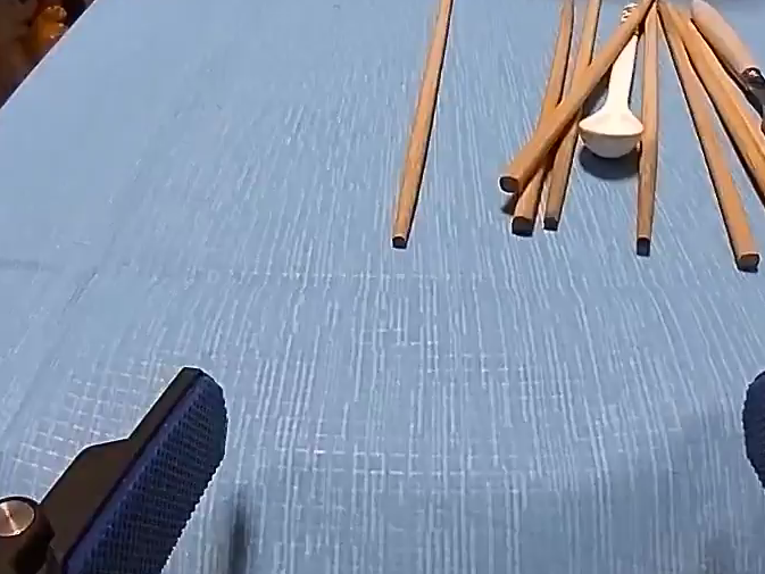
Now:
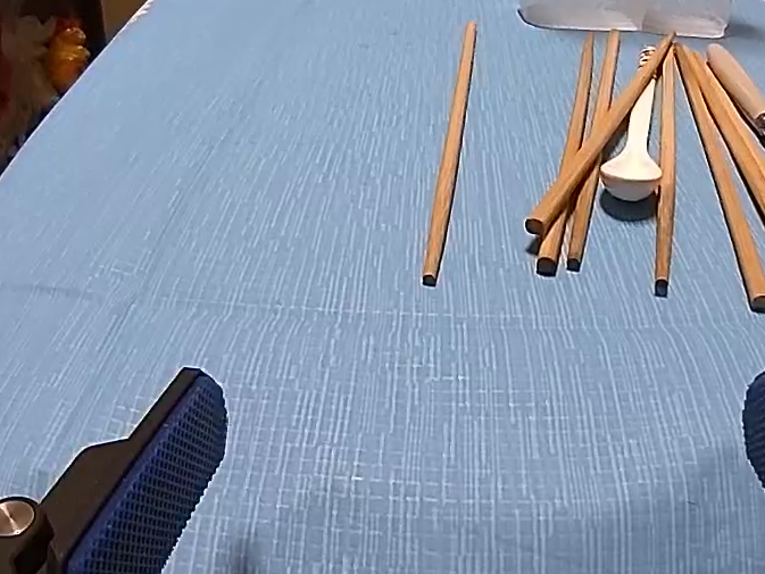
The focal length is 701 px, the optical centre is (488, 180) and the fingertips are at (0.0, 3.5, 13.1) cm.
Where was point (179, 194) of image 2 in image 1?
[142, 161]
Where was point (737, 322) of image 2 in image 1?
[722, 281]
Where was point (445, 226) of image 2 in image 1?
[416, 186]
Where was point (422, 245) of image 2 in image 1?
[392, 205]
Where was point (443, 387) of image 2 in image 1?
[411, 352]
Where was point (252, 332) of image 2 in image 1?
[214, 299]
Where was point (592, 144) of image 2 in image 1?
[571, 101]
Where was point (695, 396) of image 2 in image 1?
[678, 358]
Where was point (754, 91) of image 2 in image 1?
[739, 46]
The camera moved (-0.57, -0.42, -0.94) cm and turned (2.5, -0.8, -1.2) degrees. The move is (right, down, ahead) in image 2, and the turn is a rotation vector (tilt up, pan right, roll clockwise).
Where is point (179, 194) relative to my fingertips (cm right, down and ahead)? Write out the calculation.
In image 1: (142, 161)
Lens distortion: too large to triangulate
Depth by eye ≈ 23.7 cm
Right of the camera ≈ -11.2 cm
Down from the camera ≈ 0.5 cm
Offset = (right, down, depth) − fingertips = (-11.2, 0.5, 23.7) − (0.0, 3.5, 13.1) = (-11.2, -3.0, 10.6) cm
Between the fingers? no
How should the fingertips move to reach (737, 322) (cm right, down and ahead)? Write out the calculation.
In image 1: (722, 281)
Lens distortion: too large to triangulate
Depth by eye ≈ 19.9 cm
Right of the camera ≈ 7.5 cm
Down from the camera ≈ 4.3 cm
Offset = (right, down, depth) − fingertips = (7.5, 4.3, 19.9) − (0.0, 3.5, 13.1) = (7.5, 0.8, 6.8) cm
Between the fingers? no
